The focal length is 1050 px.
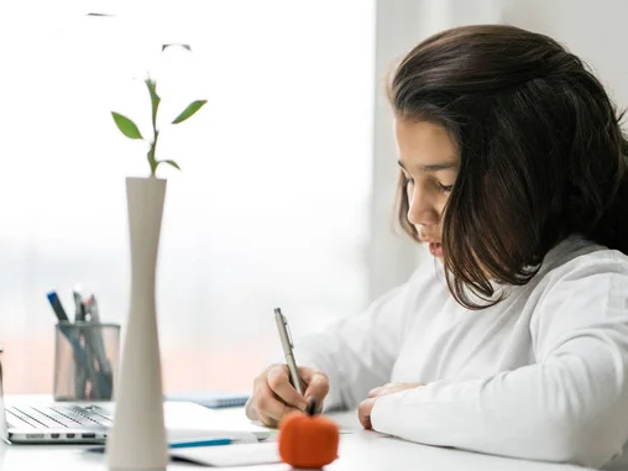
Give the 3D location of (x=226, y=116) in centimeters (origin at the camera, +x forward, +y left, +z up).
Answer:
(230, 19, 26)

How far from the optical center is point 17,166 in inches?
83.1

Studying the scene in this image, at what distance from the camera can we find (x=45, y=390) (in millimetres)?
2158

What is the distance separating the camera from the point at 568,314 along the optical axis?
3.79 ft

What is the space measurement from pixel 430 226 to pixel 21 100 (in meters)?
1.07

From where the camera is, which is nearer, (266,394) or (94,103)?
(266,394)

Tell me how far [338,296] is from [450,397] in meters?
1.35

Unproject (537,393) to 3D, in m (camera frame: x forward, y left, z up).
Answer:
(1.02, -0.22, -0.15)

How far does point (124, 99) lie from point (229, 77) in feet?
4.15

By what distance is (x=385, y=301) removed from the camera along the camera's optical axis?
175 centimetres

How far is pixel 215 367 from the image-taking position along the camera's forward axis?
7.55 ft

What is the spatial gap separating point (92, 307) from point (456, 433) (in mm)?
903

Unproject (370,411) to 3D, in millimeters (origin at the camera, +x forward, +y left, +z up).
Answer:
(1229, -66, -206)

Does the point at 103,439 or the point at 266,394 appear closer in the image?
the point at 103,439

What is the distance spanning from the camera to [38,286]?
2150 millimetres

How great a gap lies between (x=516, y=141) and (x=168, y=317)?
1135mm

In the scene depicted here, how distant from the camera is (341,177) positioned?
242 centimetres

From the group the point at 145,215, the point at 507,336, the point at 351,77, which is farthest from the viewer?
the point at 351,77

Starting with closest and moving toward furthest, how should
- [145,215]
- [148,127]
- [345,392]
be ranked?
[145,215] < [345,392] < [148,127]

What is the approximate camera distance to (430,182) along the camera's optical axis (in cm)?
137

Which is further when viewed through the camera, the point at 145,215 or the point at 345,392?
the point at 345,392

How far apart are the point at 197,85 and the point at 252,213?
0.30m

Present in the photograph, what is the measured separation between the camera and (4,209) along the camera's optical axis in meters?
2.11
